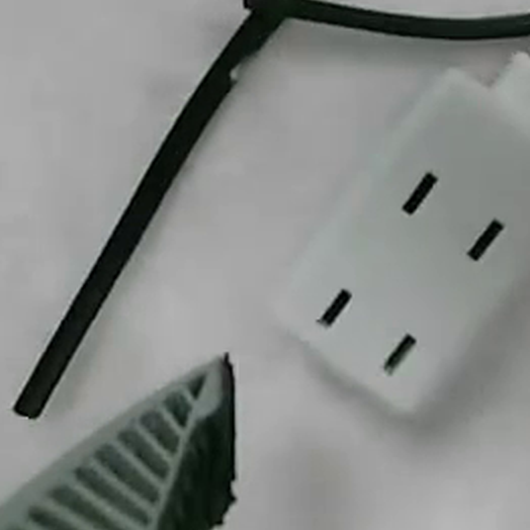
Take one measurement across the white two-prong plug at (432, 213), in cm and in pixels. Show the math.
Actual size ≈ 3.3 cm
Endpoints: (371, 168), (523, 282)
Apparent size = √((523 - 371)² + (282 - 168)²) = 190 px
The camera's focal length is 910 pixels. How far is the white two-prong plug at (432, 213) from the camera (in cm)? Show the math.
Depth = focal length × actual size / apparent size = 910 × 3.3 / 190 = 15.8 cm
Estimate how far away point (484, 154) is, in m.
0.156
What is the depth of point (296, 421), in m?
0.173
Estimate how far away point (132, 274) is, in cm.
17.2
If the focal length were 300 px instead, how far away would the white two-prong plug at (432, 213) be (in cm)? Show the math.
Depth = focal length × actual size / apparent size = 300 × 3.3 / 190 = 5.2 cm
